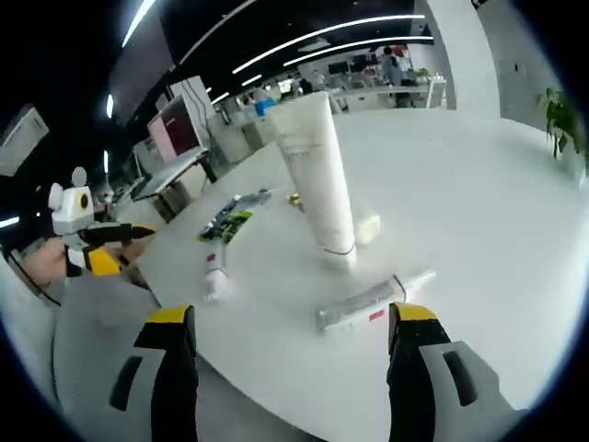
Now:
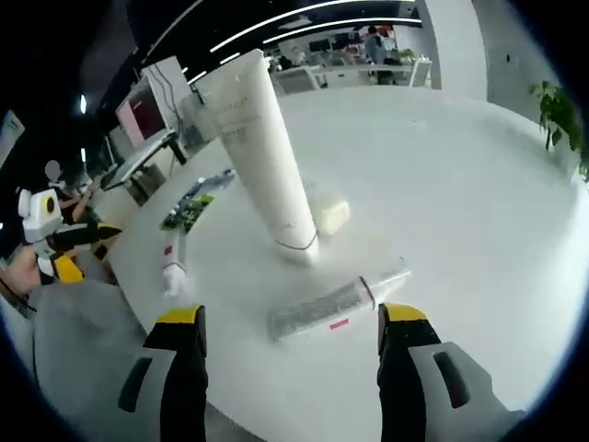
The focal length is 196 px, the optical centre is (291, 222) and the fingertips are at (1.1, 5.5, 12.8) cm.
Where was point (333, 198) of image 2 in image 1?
[364, 212]
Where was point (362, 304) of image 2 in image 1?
[397, 297]
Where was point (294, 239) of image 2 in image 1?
[338, 246]
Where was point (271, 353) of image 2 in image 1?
[313, 345]
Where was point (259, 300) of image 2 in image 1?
[301, 299]
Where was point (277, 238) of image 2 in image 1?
[323, 245]
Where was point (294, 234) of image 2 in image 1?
[338, 241]
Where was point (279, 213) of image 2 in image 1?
[330, 221]
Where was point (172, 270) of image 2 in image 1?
[215, 275]
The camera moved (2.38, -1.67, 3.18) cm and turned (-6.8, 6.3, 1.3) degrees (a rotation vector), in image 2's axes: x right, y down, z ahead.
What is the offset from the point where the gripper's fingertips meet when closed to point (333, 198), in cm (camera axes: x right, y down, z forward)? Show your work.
Match in image 1: (364, 212)
Lens distortion: too large to triangulate
Depth by eye ~ 19.9 cm
Right of the camera = (x - centre x) * depth / focal length = (333 - 291) * 19.9 / 196 = 4.3 cm
Down from the camera = (y - centre y) * depth / focal length = (198 - 222) * 19.9 / 196 = -2.4 cm
From the fingertips = (right, down, depth) - fingertips = (4.3, -2.4, 19.9) - (1.1, 5.5, 12.8) = (3.2, -7.9, 7.1) cm
Between the fingers? no
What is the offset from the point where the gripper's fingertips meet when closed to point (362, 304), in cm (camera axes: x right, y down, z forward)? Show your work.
Match in image 1: (397, 297)
Lens distortion: significant, but it mostly cancels in the depth
With the camera's turn undone = (397, 297) rotated by (6.8, -6.3, -1.3) degrees = (369, 266)
Shift in y = 266 - 304 = -38 px
Pixels from centre = 266 - 222 = 44 px
Depth = (focal length * move down - pixels from centre * move ahead) / shift = (196 * (-1.67) - 44 * 3.18) / (-38) = (-327.32 - 139.92) / (-38) = -467.24 / (-38) = 12.3 cm
Right of the camera ~ 5.0 cm
Down from the camera ~ 5.9 cm
From the fingertips = (right, down, depth) - fingertips = (5.0, 5.9, 12.3) - (1.1, 5.5, 12.8) = (3.9, 0.4, -0.5) cm
Between the fingers? maybe
